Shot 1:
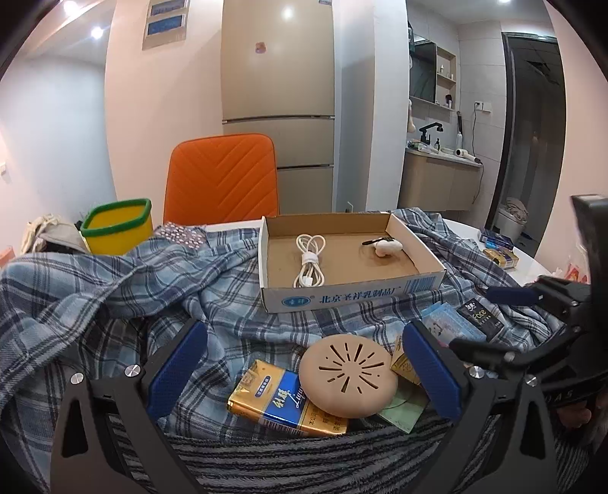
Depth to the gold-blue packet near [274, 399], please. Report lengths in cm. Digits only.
14.6
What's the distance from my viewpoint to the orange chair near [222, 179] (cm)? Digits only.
62.4
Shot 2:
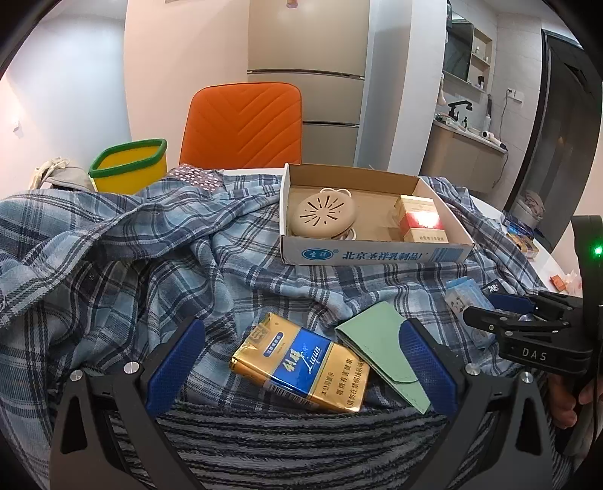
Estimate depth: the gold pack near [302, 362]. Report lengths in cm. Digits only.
13.8
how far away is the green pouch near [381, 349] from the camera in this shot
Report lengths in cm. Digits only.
15.6
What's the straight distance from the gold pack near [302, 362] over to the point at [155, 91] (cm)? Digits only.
172.2
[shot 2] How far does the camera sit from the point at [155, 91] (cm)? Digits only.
102.4
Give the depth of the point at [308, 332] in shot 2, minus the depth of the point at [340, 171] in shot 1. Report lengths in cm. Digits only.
-145.0
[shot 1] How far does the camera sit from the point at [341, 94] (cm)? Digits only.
133.4
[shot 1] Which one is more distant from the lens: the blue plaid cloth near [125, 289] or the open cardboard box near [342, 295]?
open cardboard box
